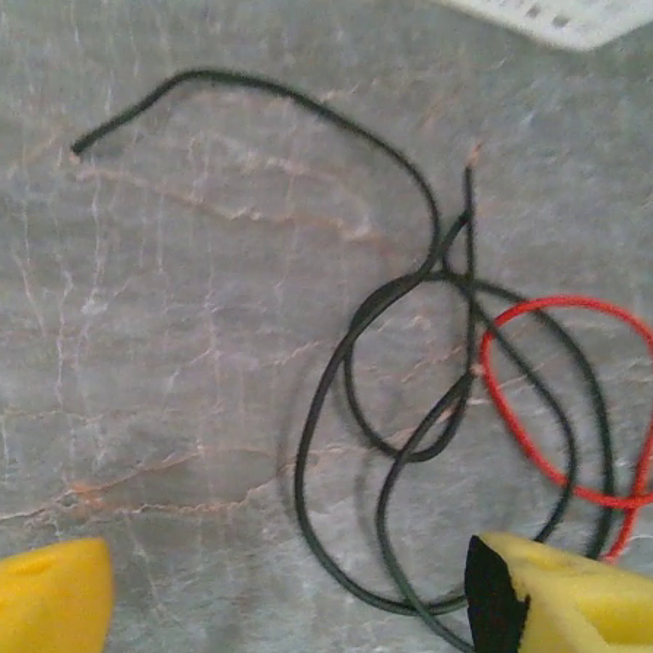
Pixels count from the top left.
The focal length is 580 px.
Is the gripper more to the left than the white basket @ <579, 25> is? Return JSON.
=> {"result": true}
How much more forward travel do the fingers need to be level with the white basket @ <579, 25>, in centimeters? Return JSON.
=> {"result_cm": 18.1}
